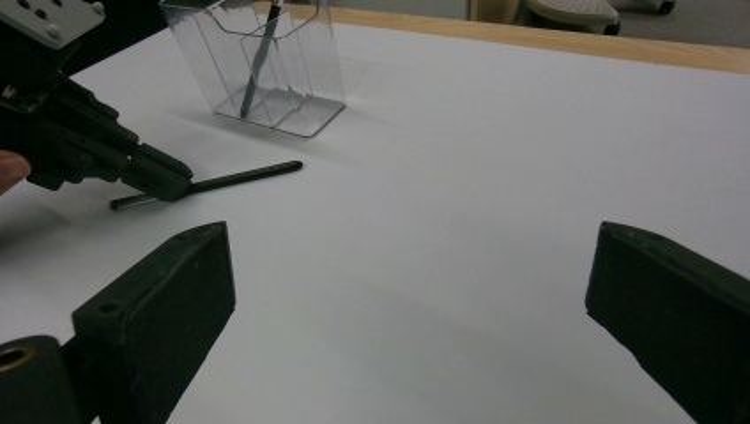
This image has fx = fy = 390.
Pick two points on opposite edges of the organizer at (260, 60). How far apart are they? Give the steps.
Real span ≈ 13.1 cm
Opposite edges: (191, 68), (338, 68)
Apparent span = 338 − 191 = 147 px
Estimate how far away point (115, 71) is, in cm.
47.5
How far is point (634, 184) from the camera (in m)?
0.247
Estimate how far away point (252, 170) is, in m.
0.297
